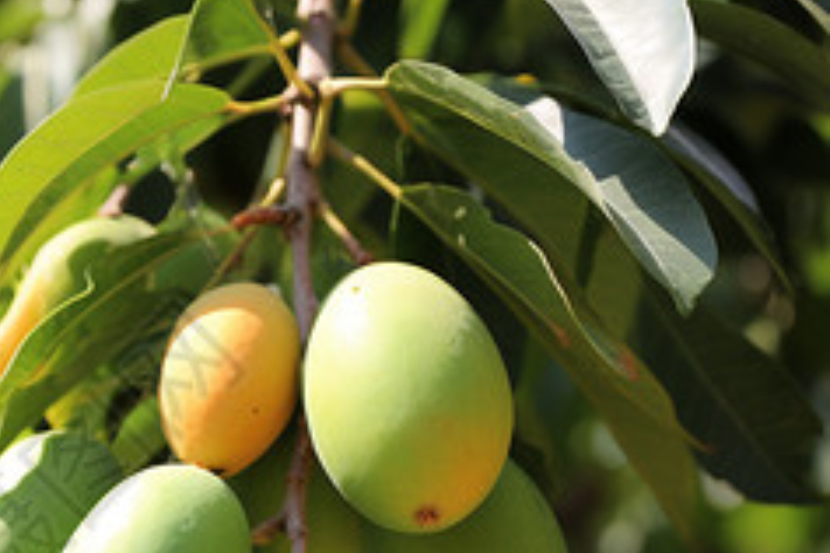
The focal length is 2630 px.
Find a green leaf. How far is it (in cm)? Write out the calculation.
Location: (569, 341)
Opposite edges: (436, 187), (695, 505)
Size in the image = sqrt((695 - 436)^2 + (505 - 187)^2) = 410 px
Physical size ≈ 15.2 cm
Depth = focal length * physical size / size in the image = 2630 * 15.2 / 410 = 97.5 cm
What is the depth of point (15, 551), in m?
0.943
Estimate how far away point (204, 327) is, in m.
0.942
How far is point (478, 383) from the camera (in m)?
0.893
